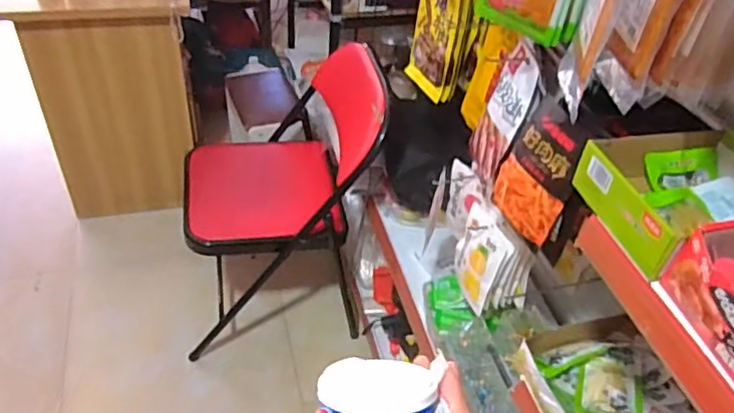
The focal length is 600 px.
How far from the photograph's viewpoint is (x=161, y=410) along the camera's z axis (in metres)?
1.51

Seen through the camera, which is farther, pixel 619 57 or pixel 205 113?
pixel 205 113

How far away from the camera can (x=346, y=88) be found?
4.585ft

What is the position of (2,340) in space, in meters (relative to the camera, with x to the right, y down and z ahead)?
(-0.931, 0.342, 1.542)

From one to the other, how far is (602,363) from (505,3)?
51.9 cm

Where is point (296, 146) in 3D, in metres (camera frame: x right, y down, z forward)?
(-0.190, -0.161, 1.624)

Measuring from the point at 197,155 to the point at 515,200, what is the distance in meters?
1.01

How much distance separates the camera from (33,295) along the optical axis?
5.456 feet

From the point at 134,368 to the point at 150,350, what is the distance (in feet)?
0.21

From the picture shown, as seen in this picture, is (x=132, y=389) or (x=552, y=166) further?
(x=132, y=389)

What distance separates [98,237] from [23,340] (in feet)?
1.30

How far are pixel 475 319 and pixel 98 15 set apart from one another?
1.18 meters

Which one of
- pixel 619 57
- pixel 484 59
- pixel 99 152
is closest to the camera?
pixel 619 57

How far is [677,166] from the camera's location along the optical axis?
0.73 m

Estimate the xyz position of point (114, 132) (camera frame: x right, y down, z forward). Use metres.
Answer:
(-0.735, -0.215, 1.758)

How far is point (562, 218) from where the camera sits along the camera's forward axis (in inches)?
32.00

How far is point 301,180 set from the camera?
1.59m

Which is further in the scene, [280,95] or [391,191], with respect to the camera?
[280,95]

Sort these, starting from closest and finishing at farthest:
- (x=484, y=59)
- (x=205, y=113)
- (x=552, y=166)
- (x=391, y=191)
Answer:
1. (x=552, y=166)
2. (x=484, y=59)
3. (x=391, y=191)
4. (x=205, y=113)

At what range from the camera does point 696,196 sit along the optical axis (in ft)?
2.27

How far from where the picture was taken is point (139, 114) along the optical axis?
5.708ft

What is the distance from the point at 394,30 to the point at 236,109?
551mm

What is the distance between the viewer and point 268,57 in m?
2.39
